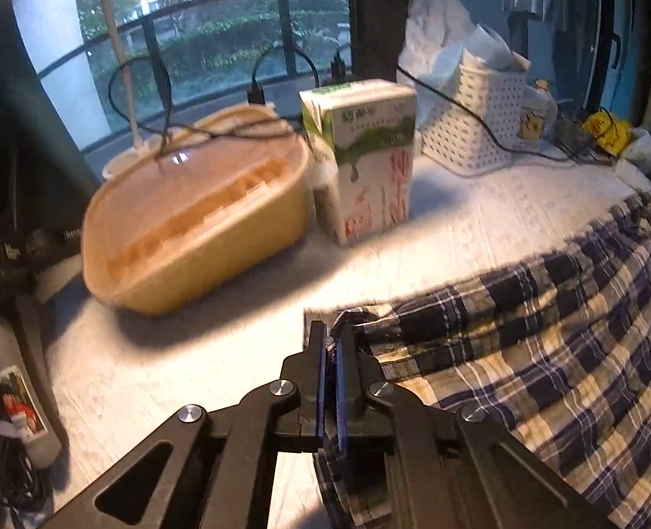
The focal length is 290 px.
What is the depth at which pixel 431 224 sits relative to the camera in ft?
0.731

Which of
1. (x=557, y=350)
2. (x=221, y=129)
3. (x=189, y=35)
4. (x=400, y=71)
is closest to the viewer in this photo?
(x=557, y=350)

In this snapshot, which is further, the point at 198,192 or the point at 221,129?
the point at 221,129

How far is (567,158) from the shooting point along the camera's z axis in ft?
0.938

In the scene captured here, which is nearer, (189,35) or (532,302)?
(532,302)

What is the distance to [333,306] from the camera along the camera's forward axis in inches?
7.02

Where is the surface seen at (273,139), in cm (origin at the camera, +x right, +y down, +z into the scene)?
(-3.2, -7.6, 16.5)

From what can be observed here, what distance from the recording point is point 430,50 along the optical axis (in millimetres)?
212

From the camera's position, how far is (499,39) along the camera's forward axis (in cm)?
16.2

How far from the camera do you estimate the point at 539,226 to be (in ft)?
0.694

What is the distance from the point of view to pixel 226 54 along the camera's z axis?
4.284 ft

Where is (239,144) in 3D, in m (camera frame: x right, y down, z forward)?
(-0.054, -0.074, 0.166)

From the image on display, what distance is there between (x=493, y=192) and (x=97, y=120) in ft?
6.303

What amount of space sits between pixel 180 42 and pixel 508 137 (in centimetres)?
172.2

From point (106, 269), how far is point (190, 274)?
2.22 inches

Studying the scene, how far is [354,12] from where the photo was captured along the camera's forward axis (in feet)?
0.856

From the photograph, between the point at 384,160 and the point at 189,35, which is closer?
the point at 384,160

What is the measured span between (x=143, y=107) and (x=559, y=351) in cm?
192.4

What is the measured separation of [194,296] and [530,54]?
2058 mm

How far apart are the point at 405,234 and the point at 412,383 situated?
12.5 cm

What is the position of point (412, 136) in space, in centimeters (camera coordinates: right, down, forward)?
(5.8, -8.5, 17.6)

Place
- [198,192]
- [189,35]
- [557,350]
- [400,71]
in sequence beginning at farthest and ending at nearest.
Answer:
[189,35] → [400,71] → [198,192] → [557,350]

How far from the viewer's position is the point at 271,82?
148.8 centimetres
